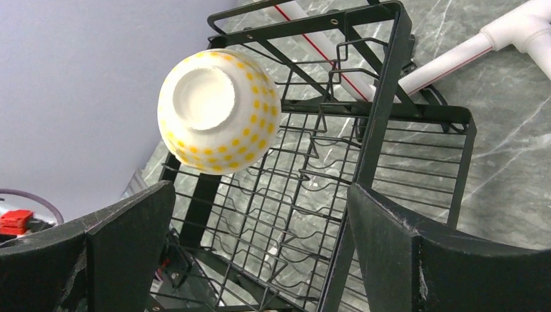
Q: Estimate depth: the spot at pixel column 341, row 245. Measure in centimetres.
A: About 17.4 cm.
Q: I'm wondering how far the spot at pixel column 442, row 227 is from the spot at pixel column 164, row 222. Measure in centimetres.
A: My estimate is 10.9 cm.
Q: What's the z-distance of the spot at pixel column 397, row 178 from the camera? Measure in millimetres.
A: Roughly 412 mm.
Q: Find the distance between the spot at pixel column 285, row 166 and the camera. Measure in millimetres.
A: It's roughly 540 mm from the lens.
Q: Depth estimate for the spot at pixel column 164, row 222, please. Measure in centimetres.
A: About 13.7 cm.
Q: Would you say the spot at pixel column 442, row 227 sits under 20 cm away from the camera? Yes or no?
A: Yes
